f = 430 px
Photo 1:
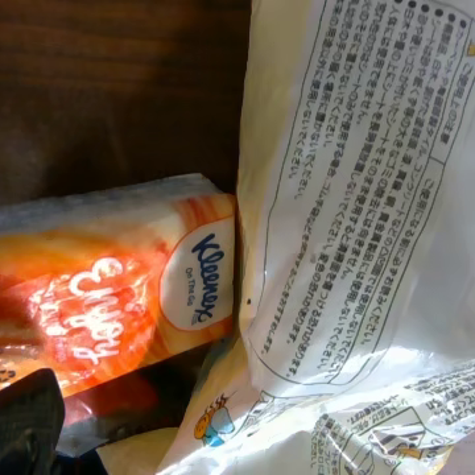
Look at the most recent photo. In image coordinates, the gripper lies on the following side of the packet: right.
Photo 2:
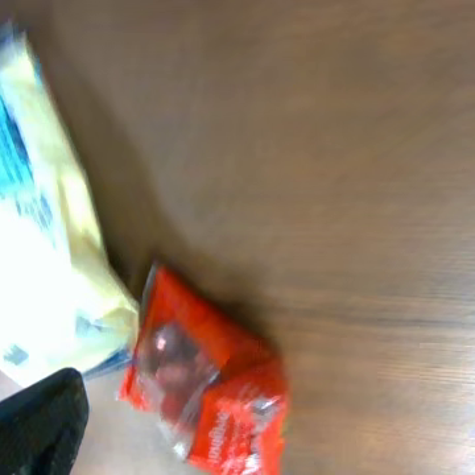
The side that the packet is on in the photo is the left.
